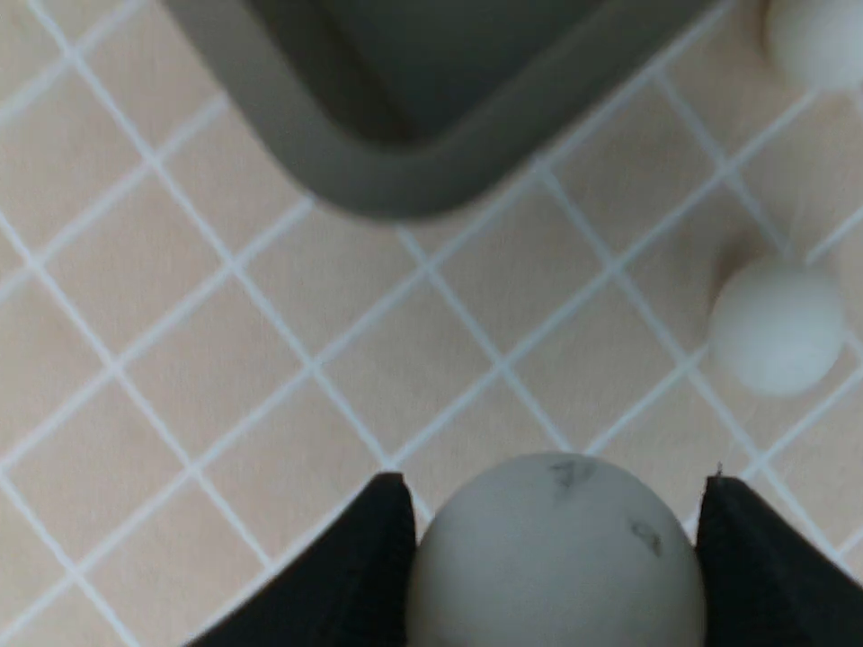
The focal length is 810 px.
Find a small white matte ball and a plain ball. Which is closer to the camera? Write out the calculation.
Small white matte ball: pixel (777, 313), depth ≈ 23.8 cm
Plain ball: pixel (557, 564), depth ≈ 9.4 cm
Comparison: 9.4 < 23.8
Answer: plain ball
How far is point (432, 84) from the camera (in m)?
0.264
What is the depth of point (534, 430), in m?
0.269
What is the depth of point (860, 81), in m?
0.250
